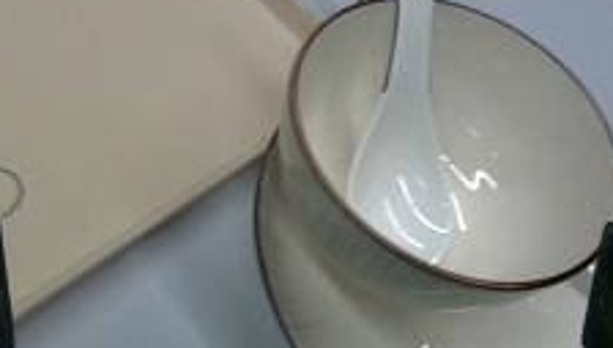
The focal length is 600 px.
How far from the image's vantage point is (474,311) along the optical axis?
24.5 centimetres

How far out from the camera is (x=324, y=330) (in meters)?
0.213

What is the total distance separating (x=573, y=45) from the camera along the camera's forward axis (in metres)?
0.363

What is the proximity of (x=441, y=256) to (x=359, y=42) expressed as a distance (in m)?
0.086

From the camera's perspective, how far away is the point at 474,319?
0.243 metres

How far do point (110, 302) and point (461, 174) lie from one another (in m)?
0.150

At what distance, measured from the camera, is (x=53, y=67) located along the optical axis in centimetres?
25.1

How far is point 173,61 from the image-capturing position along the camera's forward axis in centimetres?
27.2

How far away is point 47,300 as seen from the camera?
0.199 m

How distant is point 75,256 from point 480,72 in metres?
0.169

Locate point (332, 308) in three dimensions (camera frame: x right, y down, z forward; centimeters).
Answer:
(0.9, 5.0, 22.3)

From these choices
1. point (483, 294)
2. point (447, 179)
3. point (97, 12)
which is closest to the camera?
point (483, 294)

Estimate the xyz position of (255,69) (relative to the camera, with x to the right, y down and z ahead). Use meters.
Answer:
(-0.025, -0.049, 0.283)

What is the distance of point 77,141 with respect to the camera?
0.236m

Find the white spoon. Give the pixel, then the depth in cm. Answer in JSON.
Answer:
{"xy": [411, 108], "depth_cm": 23.0}

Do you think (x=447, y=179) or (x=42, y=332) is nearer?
(x=42, y=332)

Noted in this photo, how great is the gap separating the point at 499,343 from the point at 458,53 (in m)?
0.114

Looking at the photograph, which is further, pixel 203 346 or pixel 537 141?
pixel 537 141
